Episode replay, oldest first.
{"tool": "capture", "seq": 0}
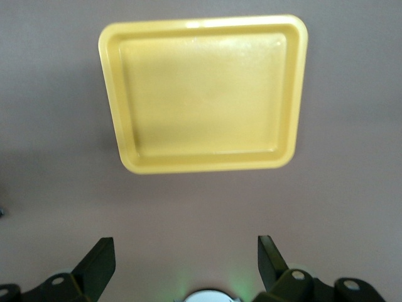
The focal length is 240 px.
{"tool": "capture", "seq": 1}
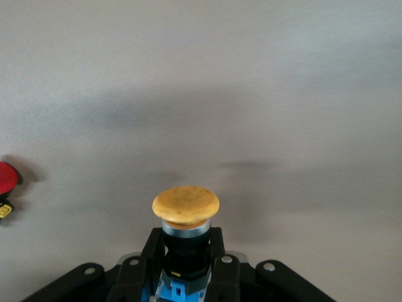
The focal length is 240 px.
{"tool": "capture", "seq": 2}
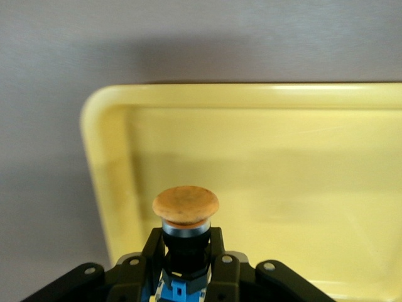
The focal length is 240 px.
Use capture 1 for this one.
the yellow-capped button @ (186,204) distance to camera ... 13.3 cm.
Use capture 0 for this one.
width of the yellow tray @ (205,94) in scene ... 33.5 cm.
